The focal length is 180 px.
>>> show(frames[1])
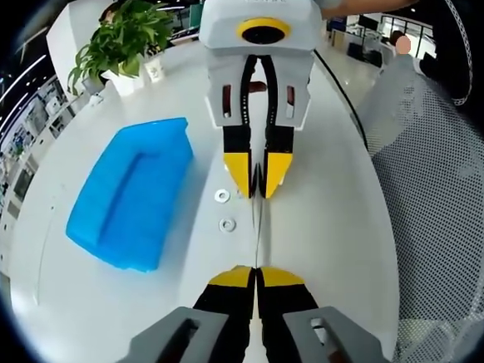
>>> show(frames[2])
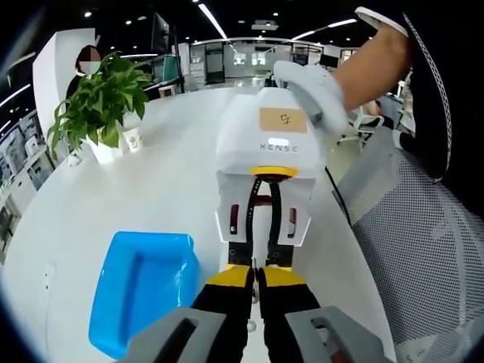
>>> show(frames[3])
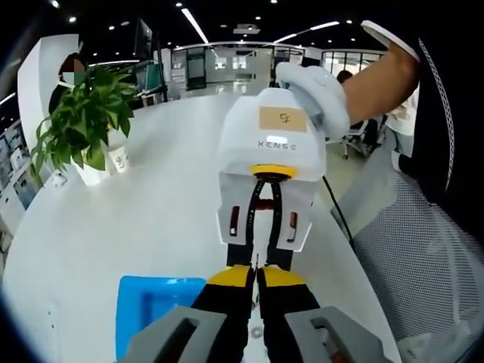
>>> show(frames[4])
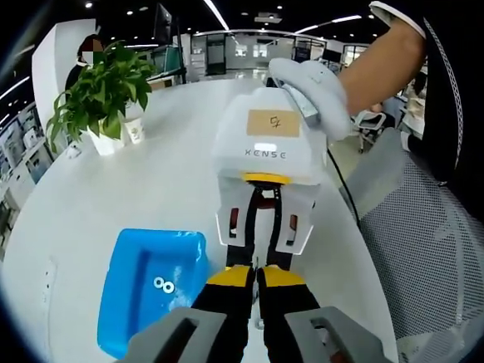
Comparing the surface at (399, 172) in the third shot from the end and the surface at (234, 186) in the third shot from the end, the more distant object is the surface at (399, 172) in the third shot from the end.
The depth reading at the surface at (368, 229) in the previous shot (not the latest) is 25.4 cm.
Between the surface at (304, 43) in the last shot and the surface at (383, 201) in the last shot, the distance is 587.1 cm.
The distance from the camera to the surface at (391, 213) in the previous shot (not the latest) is 21.5 cm.
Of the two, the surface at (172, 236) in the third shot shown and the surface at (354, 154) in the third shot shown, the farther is the surface at (354, 154) in the third shot shown.
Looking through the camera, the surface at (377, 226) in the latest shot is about 23.1 cm away.
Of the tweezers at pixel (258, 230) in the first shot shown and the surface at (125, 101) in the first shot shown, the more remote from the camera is the surface at (125, 101) in the first shot shown.
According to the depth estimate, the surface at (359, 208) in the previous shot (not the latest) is 27.2 cm from the camera.
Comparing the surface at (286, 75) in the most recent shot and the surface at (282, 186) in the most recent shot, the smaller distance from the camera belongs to the surface at (286, 75) in the most recent shot.
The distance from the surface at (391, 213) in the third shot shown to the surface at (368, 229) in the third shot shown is 5.7 cm.
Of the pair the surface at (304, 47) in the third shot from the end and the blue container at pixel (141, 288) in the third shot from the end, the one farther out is the surface at (304, 47) in the third shot from the end.
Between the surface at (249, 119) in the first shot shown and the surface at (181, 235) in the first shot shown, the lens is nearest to the surface at (249, 119) in the first shot shown.
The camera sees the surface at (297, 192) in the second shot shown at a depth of 14.5 cm.
